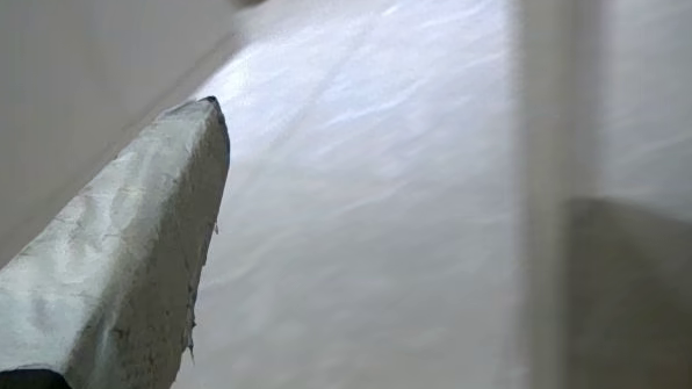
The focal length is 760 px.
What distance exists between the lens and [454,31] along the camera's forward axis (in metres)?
1.898

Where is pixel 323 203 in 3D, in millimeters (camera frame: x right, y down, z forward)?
(-35, 15, 1409)

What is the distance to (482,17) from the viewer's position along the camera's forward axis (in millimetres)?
1938

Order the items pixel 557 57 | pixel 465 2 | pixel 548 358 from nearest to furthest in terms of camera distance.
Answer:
pixel 557 57 → pixel 548 358 → pixel 465 2

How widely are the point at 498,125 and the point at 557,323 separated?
0.873 m

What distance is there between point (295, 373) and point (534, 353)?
1.470ft

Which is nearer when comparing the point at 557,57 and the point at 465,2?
the point at 557,57

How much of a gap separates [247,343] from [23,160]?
558 millimetres

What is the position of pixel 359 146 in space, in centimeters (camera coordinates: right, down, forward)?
(3.4, -9.9, 154.2)

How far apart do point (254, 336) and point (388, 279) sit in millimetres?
224

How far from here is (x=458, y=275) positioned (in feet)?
3.964

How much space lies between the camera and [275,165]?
1.527 m

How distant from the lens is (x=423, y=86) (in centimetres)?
170.4

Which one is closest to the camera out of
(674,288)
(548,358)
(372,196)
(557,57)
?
(557,57)

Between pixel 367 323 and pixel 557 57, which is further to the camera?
pixel 367 323

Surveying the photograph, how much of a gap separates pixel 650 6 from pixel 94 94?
1.364 m

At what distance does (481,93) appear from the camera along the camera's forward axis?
164.2cm

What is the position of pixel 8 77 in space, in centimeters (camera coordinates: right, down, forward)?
(-56.1, -20.1, 135.0)

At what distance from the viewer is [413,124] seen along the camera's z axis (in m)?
1.577

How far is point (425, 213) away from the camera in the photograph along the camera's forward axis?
134.3 cm

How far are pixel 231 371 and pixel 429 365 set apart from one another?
0.928 feet

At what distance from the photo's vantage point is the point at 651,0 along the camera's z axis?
74.53 inches

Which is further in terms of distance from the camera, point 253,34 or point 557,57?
point 253,34
